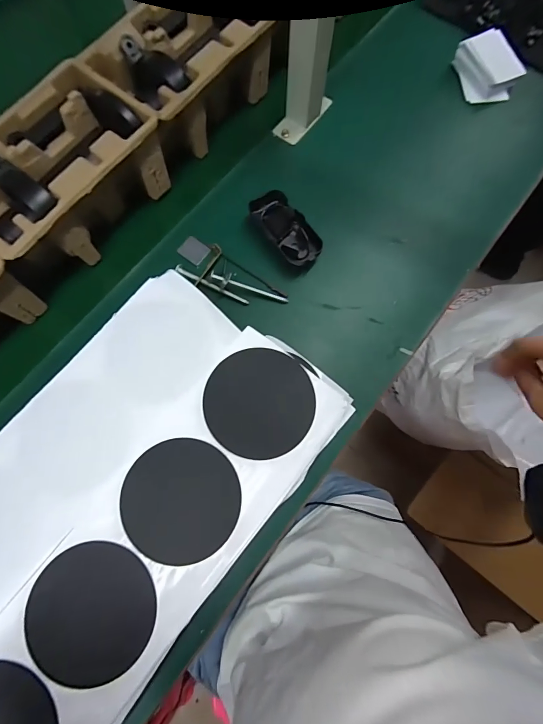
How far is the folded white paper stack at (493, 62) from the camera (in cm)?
53.7
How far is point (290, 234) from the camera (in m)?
0.461
